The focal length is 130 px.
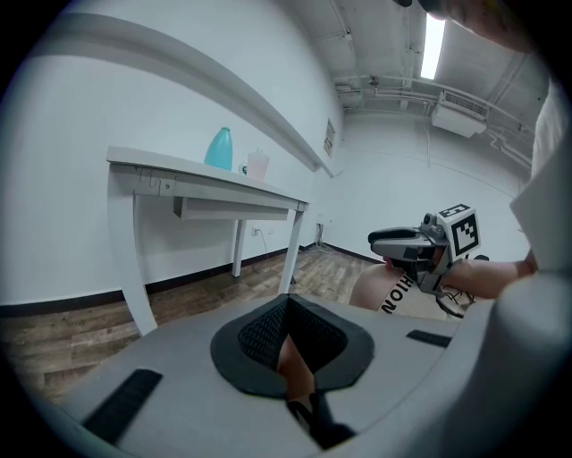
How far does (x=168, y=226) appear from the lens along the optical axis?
679 millimetres

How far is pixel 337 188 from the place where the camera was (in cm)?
257.3

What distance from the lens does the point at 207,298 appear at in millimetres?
808

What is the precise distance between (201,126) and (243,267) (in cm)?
126.6

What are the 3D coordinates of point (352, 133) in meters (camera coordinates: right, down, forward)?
(1.349, -1.990, 2.290)

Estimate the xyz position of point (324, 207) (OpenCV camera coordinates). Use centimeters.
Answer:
(78.0, -46.9, 273.3)

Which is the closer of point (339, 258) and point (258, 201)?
point (258, 201)

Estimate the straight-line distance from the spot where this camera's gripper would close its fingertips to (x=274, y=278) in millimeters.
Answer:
1263

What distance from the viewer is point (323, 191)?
2.456 m

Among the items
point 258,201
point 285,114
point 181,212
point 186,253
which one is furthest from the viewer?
point 285,114

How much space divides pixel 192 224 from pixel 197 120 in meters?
0.681

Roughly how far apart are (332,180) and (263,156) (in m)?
2.518

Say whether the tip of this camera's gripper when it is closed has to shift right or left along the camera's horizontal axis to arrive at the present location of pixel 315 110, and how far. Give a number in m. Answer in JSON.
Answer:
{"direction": "right", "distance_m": 0.356}

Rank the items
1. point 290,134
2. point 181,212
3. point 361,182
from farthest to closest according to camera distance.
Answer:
1. point 361,182
2. point 290,134
3. point 181,212

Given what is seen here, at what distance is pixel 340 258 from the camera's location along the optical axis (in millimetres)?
2253

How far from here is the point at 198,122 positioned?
2.038 feet

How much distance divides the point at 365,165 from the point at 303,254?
2073 millimetres

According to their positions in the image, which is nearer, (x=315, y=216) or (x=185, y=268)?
(x=185, y=268)

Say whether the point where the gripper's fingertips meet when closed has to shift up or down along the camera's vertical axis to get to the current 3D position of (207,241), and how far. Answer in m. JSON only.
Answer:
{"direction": "down", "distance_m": 0.043}

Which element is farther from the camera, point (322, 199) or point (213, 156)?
point (322, 199)

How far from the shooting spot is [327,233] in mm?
2756

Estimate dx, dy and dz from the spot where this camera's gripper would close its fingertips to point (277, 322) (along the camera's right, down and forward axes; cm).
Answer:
(-1.5, 1.3, -2.5)

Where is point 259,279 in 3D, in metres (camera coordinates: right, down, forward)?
(-0.263, 0.474, 1.217)

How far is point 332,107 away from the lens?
1.736 meters

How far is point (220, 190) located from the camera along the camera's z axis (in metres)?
0.319

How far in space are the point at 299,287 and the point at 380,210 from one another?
6.814ft

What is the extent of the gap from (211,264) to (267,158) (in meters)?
0.979
